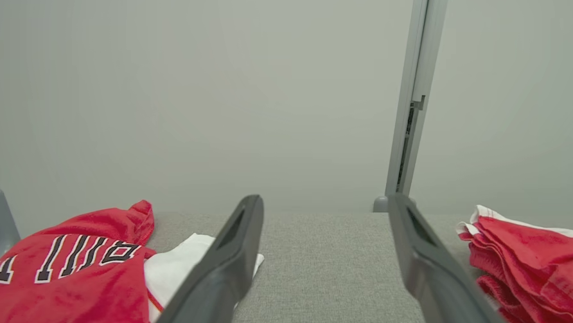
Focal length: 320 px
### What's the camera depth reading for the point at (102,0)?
66.4 cm

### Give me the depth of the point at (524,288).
22.9 cm

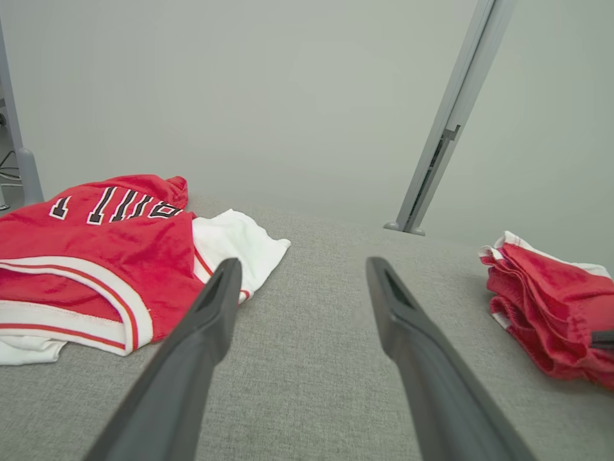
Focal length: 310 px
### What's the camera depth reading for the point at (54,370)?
19.2 cm

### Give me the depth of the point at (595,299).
28.8 cm

